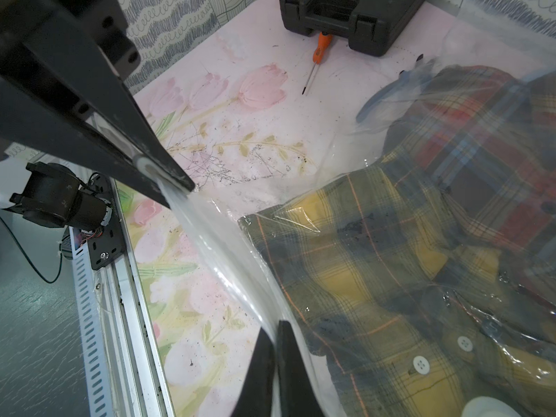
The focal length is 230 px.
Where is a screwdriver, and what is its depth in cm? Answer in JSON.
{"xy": [325, 38], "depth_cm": 44.7}
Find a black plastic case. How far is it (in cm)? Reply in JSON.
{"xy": [371, 22], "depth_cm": 37.6}
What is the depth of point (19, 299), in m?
0.470
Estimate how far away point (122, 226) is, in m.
0.461
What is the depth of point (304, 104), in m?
0.435
